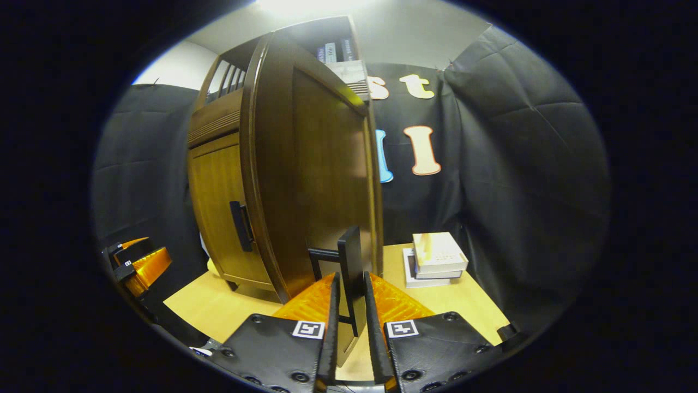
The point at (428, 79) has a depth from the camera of 83.5 cm.
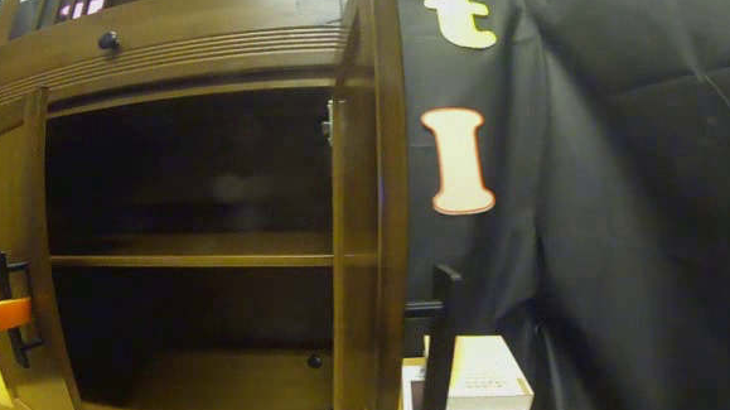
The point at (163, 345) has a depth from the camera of 79.0 cm.
